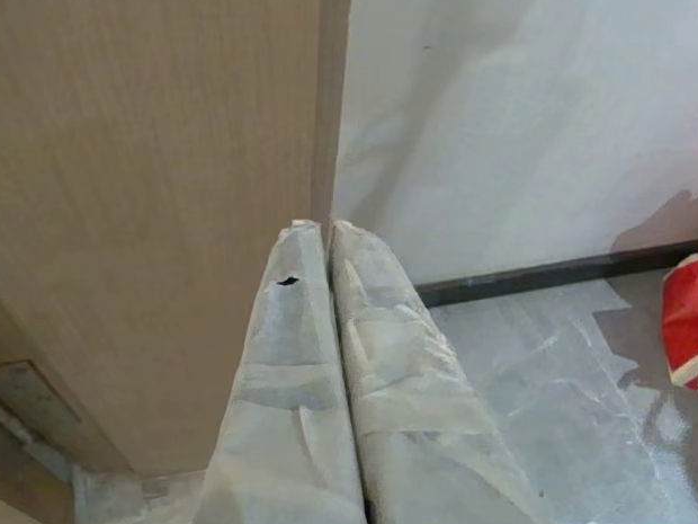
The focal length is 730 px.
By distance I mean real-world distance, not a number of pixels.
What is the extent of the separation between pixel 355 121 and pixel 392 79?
0.049m

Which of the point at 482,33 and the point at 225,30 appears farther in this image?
the point at 482,33

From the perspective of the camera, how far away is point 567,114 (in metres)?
0.644

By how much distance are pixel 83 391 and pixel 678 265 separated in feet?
2.351

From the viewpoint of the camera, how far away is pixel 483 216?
76.9 centimetres

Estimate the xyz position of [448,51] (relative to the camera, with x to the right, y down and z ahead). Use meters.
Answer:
(0.069, -0.149, 0.539)

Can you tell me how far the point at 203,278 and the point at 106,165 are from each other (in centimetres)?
11.9

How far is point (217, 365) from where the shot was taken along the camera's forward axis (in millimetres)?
531

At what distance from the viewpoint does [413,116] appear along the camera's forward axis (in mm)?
595

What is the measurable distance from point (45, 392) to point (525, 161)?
46.0 centimetres

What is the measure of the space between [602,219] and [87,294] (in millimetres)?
610

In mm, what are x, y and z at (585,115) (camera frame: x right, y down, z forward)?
(197, -123, 650)

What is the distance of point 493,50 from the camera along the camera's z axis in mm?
548

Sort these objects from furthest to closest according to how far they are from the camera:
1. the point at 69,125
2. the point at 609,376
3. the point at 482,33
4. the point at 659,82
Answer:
the point at 609,376 > the point at 659,82 > the point at 482,33 > the point at 69,125

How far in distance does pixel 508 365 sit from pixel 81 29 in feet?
2.374

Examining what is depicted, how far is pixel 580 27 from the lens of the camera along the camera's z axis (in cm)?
54.9

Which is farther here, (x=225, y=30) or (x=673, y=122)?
(x=673, y=122)

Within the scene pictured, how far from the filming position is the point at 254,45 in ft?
0.876

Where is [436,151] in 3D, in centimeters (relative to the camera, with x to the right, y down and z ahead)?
(7.2, -9.4, 64.5)

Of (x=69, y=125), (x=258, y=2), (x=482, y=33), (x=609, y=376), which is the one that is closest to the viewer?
(x=258, y=2)

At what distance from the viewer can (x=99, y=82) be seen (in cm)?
26.5

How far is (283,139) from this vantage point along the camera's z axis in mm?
317

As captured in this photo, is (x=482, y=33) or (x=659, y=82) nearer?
(x=482, y=33)
